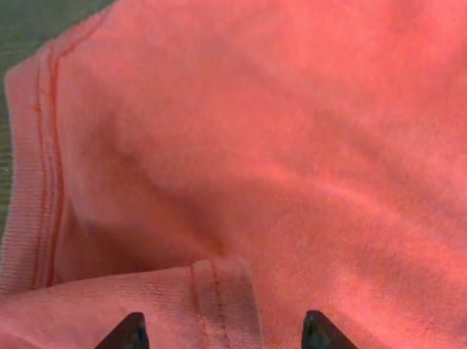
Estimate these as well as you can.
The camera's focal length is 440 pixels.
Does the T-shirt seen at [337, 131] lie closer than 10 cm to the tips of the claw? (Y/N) Y
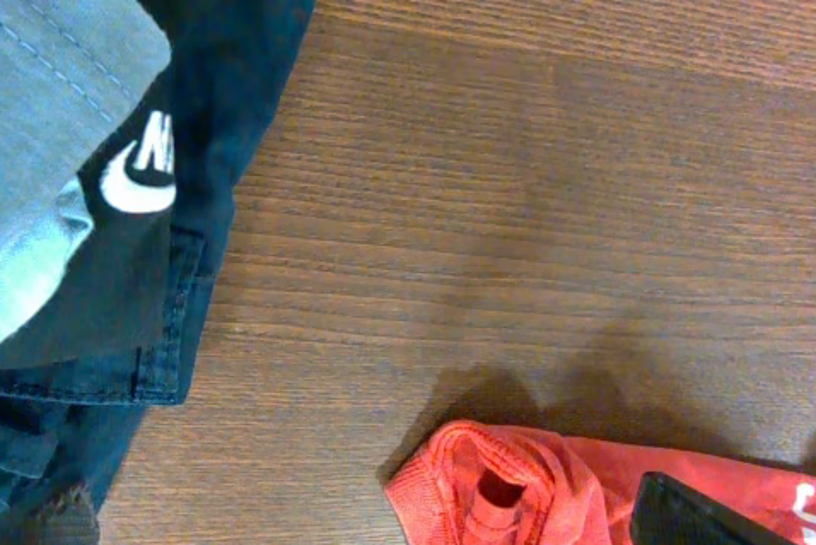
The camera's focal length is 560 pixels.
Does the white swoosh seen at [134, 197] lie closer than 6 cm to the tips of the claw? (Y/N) N
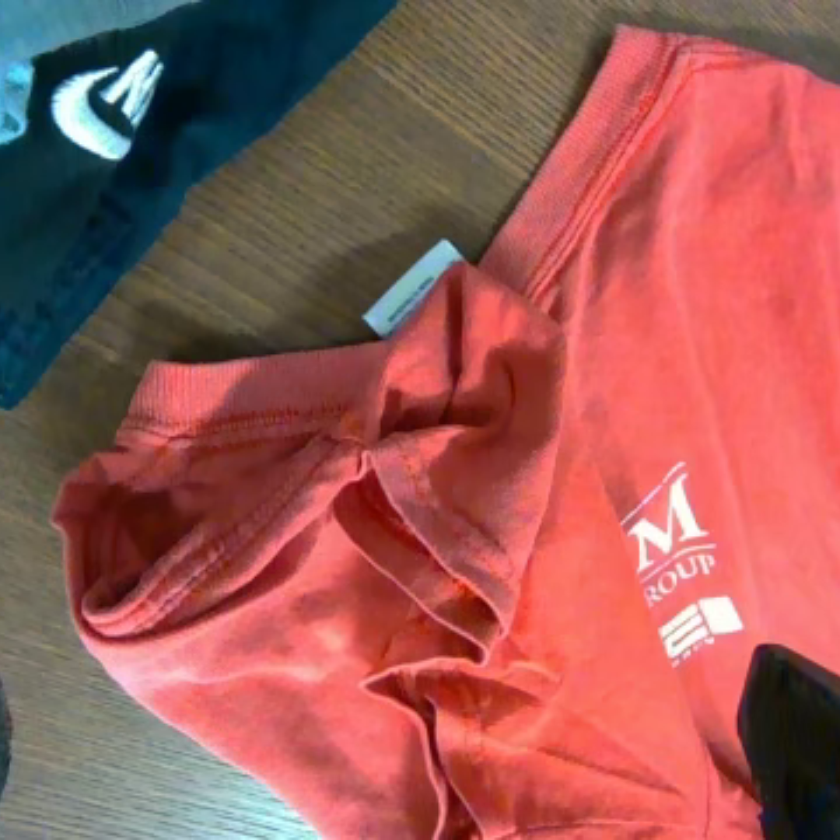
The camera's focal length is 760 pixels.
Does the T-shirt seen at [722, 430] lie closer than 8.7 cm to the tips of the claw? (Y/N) N
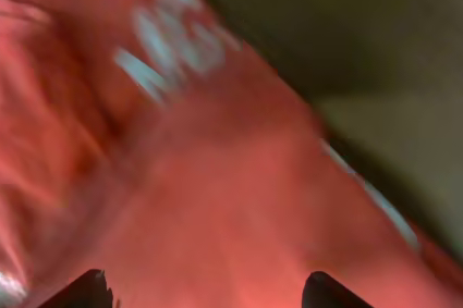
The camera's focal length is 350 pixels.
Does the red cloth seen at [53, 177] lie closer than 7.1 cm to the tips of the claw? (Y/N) N
